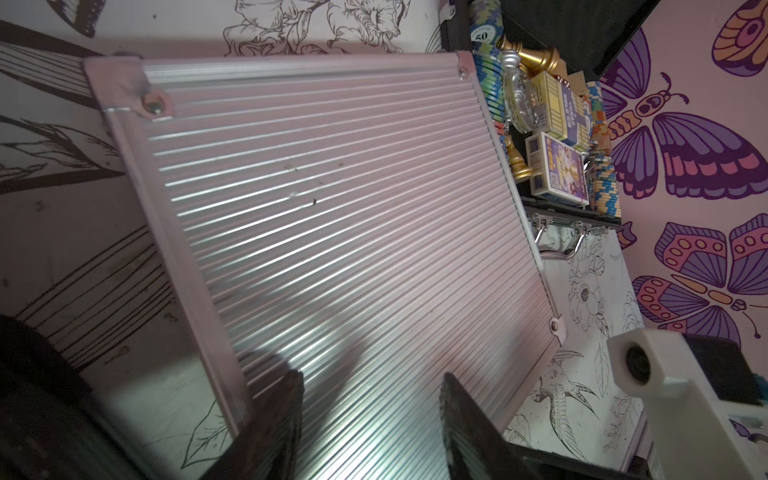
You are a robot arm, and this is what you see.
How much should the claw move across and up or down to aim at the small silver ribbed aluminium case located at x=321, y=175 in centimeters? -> left: 2.2 centimeters, up: 5.7 centimeters
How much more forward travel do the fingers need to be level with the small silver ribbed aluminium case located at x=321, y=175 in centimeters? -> about 5.2 centimeters
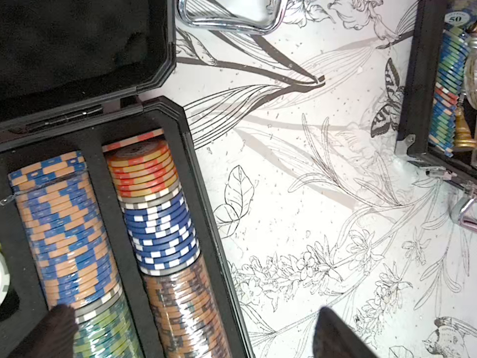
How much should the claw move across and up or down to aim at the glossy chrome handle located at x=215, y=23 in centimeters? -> right: 1.6 centimeters, up: 4.2 centimeters
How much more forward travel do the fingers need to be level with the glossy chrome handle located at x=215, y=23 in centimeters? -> about 23.1 centimeters
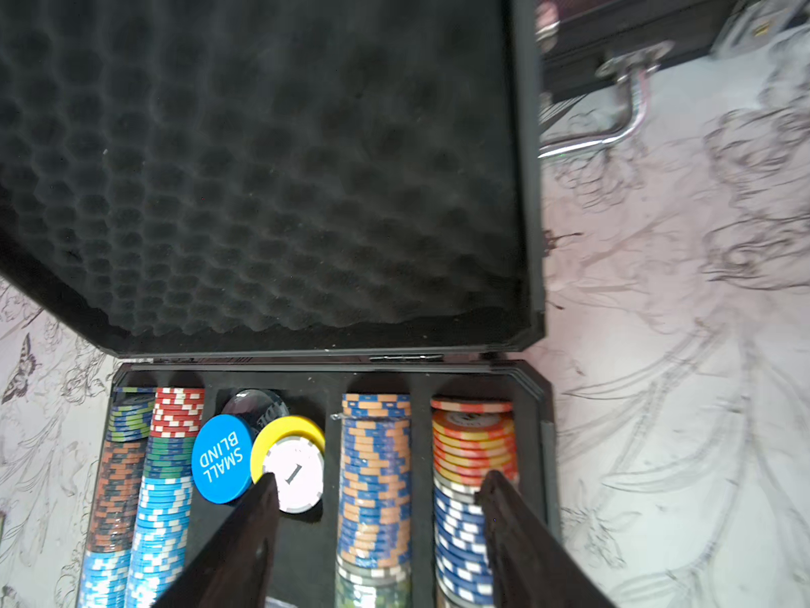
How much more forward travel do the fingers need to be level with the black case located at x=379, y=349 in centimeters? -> about 9.6 centimeters
